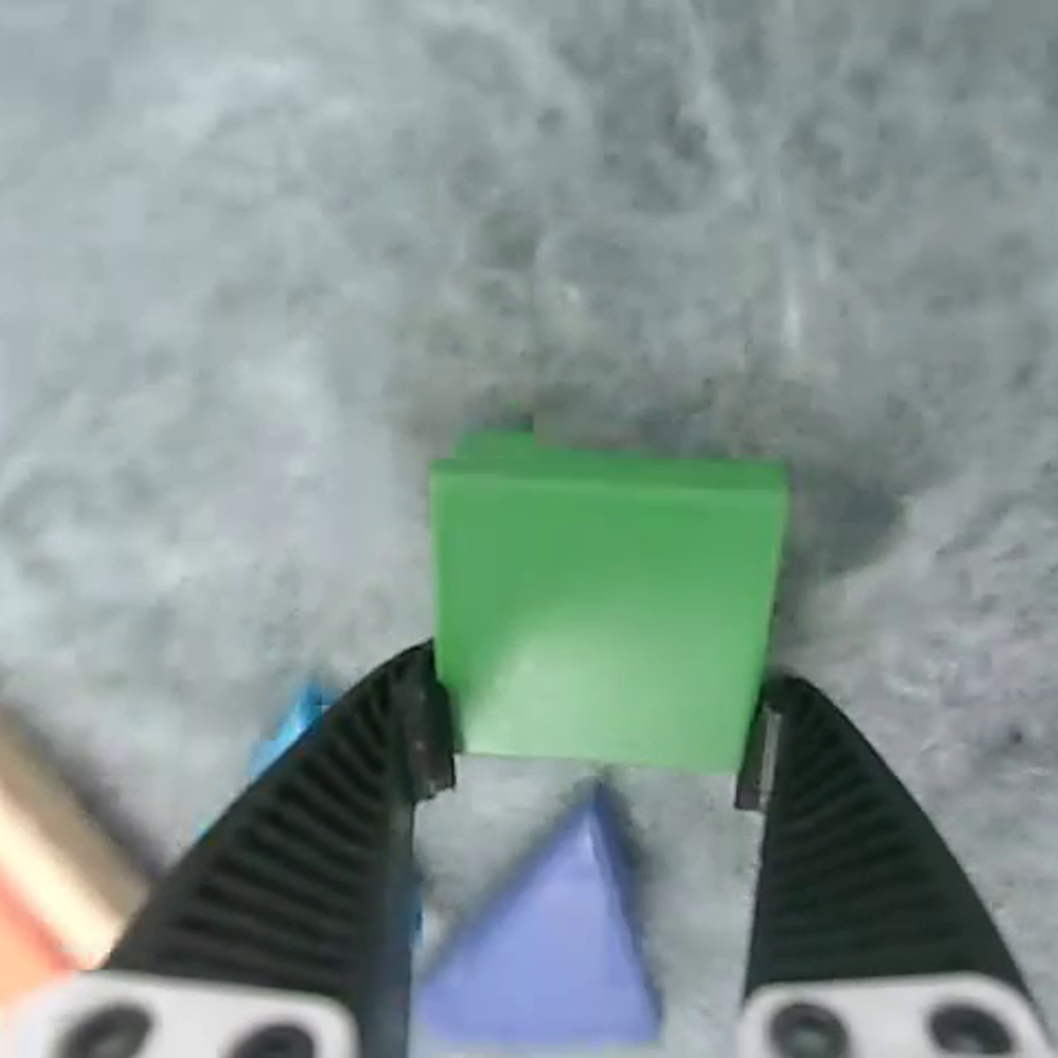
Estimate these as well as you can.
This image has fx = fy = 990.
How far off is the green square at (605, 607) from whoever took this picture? Approximately 11.0 cm
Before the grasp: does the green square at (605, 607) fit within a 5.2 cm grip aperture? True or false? True
